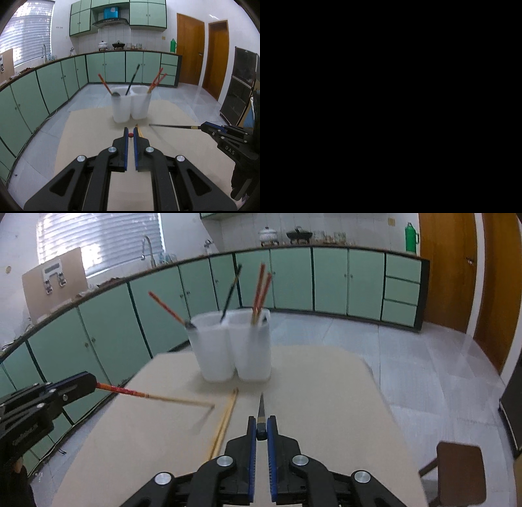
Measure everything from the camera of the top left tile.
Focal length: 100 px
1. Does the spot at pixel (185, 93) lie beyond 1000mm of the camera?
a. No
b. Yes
b
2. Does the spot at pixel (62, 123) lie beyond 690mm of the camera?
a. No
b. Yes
b
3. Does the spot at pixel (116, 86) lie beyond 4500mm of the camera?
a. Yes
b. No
b
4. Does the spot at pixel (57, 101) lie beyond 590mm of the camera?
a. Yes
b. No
a
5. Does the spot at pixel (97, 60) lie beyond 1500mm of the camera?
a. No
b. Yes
b
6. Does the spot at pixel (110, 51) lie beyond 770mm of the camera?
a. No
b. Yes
b
